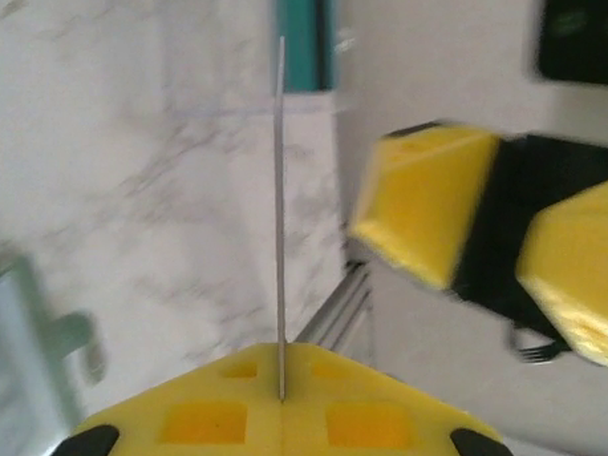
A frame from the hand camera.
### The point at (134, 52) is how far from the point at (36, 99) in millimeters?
around 78 millimeters

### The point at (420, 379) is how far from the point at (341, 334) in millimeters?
around 203 millimeters

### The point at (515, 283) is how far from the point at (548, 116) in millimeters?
around 505 millimeters

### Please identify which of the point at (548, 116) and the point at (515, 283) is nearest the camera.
the point at (515, 283)

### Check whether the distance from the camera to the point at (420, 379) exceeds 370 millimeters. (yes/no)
yes

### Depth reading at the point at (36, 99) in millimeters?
around 236 millimeters

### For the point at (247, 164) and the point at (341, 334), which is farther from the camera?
the point at (341, 334)

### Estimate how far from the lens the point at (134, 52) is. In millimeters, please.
around 297 millimeters

